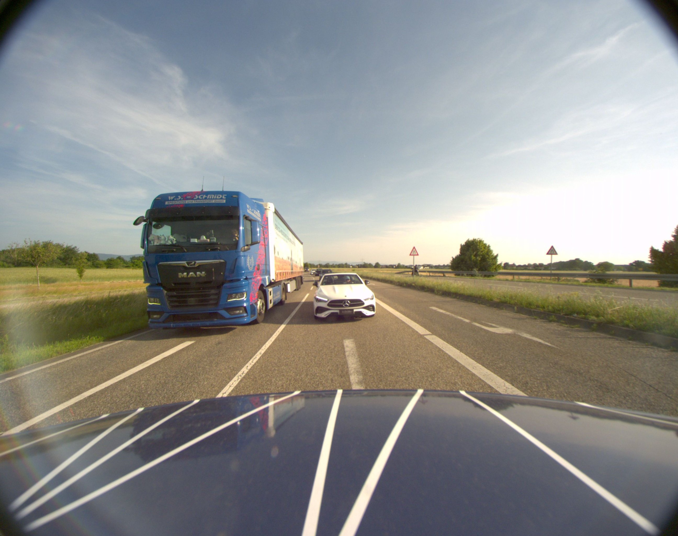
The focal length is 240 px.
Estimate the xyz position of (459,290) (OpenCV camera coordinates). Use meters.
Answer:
(5.90, 0.98, 11.83)

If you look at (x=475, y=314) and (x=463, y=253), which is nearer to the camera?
(x=475, y=314)

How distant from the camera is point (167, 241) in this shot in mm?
6546

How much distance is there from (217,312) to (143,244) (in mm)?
2416

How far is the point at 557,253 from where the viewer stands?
18347 mm

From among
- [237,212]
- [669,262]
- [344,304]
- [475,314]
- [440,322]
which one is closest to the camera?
[237,212]

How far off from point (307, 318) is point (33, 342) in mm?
6898

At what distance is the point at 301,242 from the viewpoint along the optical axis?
68.1 feet

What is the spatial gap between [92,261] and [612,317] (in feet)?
168

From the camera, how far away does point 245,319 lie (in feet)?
19.1

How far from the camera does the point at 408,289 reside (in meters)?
16.9

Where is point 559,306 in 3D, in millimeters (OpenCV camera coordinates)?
(6399, 1055, 6957)

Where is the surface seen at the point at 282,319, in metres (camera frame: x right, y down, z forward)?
(-1.96, 1.66, 8.06)

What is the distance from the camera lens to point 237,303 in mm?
5869

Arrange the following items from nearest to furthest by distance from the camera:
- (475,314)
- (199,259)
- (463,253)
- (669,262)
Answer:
(199,259), (475,314), (669,262), (463,253)

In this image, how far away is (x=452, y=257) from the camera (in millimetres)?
35125

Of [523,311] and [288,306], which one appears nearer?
[523,311]

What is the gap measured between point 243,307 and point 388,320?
423 cm

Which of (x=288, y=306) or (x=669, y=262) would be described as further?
(x=669, y=262)

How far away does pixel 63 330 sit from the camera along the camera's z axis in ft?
22.1

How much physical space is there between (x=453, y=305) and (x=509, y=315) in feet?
7.42

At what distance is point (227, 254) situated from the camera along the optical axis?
5.62 meters

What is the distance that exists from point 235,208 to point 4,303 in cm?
2232
